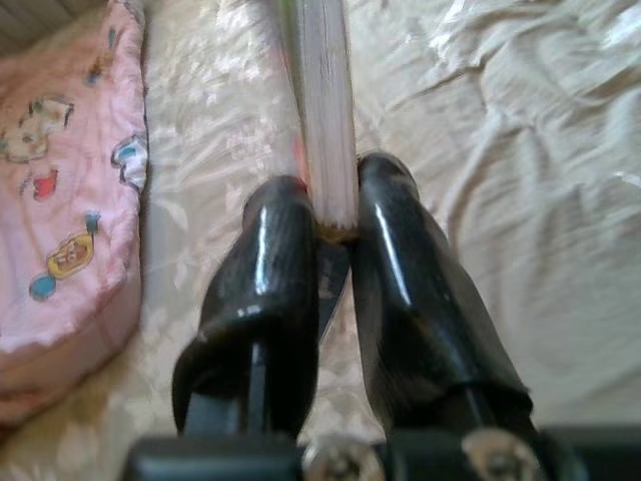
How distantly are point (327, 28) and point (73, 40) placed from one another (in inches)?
46.94

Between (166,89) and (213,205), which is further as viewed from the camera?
(166,89)

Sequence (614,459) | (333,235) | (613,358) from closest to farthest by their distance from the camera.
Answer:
(614,459) < (333,235) < (613,358)

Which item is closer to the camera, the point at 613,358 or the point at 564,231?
the point at 613,358

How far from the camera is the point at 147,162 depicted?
64.9 centimetres

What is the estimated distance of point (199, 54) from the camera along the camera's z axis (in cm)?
79.6

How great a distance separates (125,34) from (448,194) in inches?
31.34

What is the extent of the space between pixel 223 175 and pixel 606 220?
0.462m

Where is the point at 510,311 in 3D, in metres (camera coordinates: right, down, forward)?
(0.171, 0.065, 0.346)

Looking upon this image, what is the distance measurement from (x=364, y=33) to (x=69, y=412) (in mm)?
663

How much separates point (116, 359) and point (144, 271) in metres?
0.115

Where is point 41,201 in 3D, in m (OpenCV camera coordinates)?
(-0.455, -0.059, 0.662)

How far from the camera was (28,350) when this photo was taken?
0.415 m

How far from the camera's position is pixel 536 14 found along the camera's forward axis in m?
0.528

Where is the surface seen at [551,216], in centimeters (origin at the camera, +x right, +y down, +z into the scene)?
(22.6, -1.9, 37.7)

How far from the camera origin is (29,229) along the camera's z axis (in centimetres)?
62.9

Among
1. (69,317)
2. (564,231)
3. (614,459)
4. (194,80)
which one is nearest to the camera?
(614,459)

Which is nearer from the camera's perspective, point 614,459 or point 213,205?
point 614,459

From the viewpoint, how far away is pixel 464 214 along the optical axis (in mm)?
411

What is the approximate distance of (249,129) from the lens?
2.023ft

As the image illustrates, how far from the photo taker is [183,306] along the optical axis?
47.2 centimetres

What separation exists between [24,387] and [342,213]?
1.663ft

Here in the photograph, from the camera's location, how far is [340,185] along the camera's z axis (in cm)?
7.7
